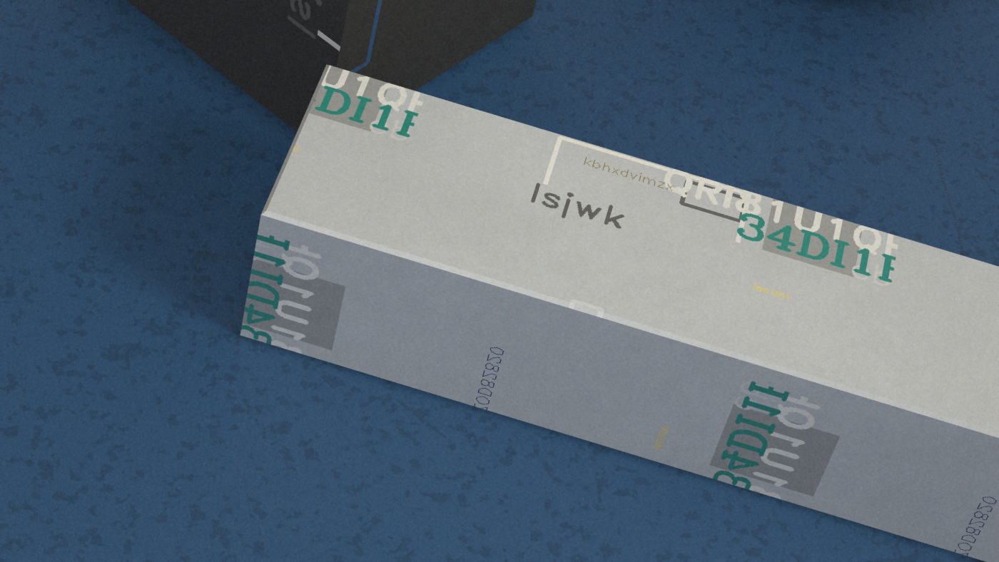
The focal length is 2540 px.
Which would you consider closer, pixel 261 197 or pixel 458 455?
pixel 458 455

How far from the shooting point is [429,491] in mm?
500

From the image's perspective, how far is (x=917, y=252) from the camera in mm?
518

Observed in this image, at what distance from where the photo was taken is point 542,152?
51.8 cm

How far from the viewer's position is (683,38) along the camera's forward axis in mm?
609

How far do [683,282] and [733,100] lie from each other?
0.108 meters

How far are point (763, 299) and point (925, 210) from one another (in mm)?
97

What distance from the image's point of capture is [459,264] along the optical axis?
0.491m

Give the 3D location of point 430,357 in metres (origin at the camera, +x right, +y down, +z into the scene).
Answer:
(-0.014, 0.015, 0.509)

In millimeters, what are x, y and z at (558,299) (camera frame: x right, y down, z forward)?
(11, 4, 490)

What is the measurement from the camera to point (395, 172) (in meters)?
0.505

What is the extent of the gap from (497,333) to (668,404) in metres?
0.037

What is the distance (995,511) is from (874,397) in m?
0.038

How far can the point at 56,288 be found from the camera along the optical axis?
0.517 m

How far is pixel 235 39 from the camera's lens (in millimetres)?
559

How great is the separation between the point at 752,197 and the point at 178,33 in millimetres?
140

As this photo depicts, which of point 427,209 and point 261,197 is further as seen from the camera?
point 261,197

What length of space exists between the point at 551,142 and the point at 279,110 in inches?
2.86

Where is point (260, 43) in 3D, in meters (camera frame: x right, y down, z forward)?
(-0.052, -0.052, 0.554)

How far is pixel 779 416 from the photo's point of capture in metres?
0.498
